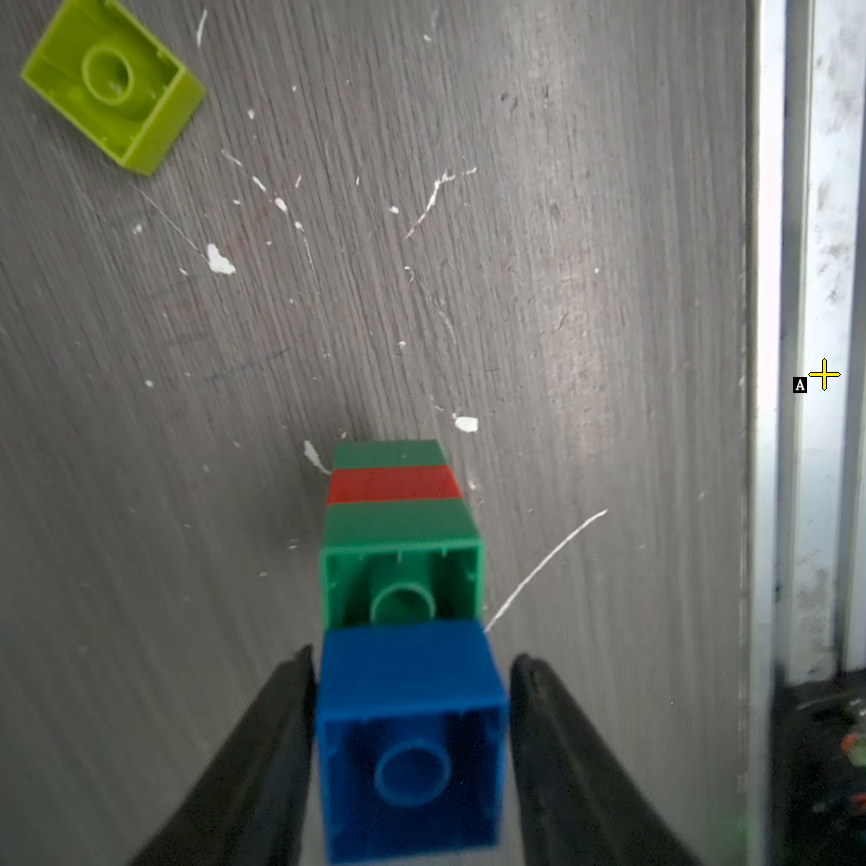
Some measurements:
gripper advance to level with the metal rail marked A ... 4.8 inches
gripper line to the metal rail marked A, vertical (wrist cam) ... up by 0.5 inches
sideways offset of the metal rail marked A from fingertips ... right by 6.8 inches
